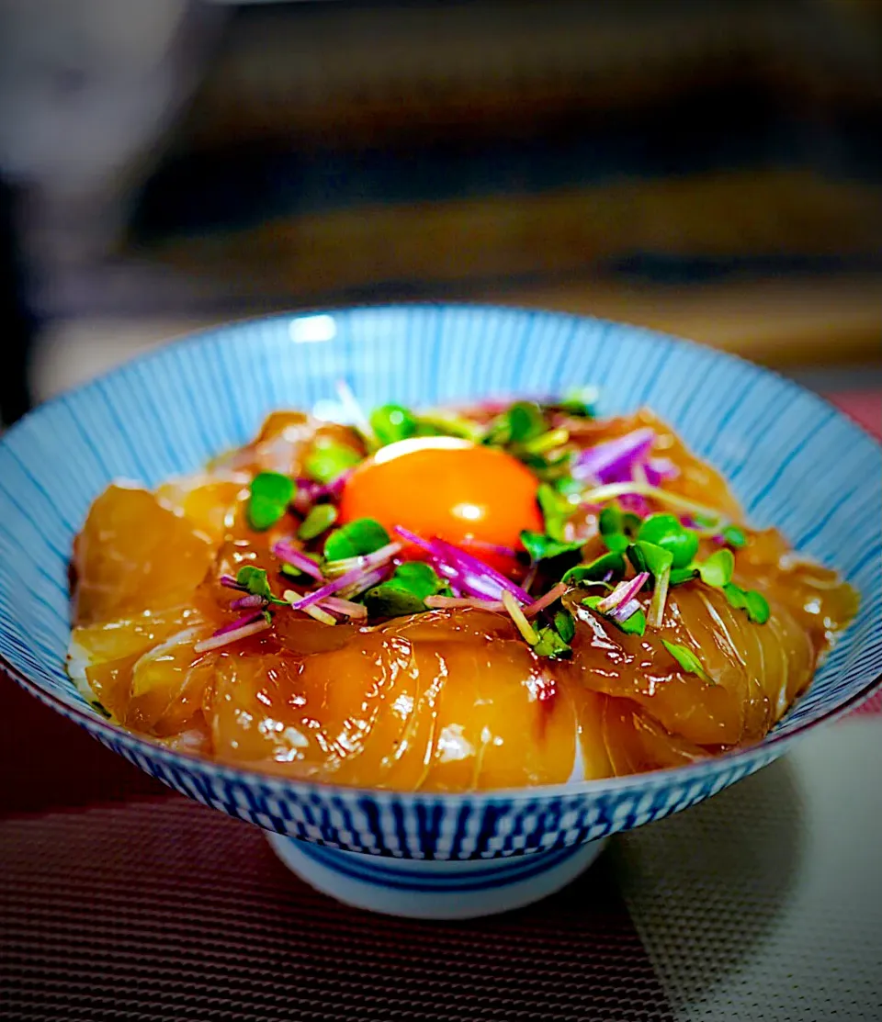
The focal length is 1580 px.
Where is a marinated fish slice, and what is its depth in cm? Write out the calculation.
Pixel: (134, 557)
Edge pixels: (74, 598), (187, 522)
Size in pixels = sqrt((187 - 74)**2 + (598 - 522)**2) = 136 px
True size ~ 2.7 cm
Depth = focal length * true size / size in pixels = 1580 * 2.7 / 136 = 31.4 cm
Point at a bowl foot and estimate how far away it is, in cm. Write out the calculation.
Pixel: (433, 880)
Edge pixels: (285, 865), (585, 868)
Size in pixels = sqrt((585 - 285)**2 + (868 - 865)**2) = 300 px
True size ~ 5.3 cm
Depth = focal length * true size / size in pixels = 1580 * 5.3 / 300 = 27.9 cm
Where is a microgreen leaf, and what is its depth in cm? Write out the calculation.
Pixel: (405, 590)
Edge pixels: (367, 607), (437, 577)
Size in pixels = sqrt((437 - 367)**2 + (607 - 577)**2) = 76 px
True size ~ 1.4 cm
Depth = focal length * true size / size in pixels = 1580 * 1.4 / 76 = 29.1 cm
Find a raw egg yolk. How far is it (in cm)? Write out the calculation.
Pixel: (445, 491)
Edge pixels: (346, 481), (535, 502)
Size in pixels = sqrt((535 - 346)**2 + (502 - 481)**2) = 190 px
True size ~ 3.9 cm
Depth = focal length * true size / size in pixels = 1580 * 3.9 / 190 = 32.4 cm
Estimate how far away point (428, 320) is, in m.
0.391
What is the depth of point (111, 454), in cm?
35.1
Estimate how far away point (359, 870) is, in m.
0.280
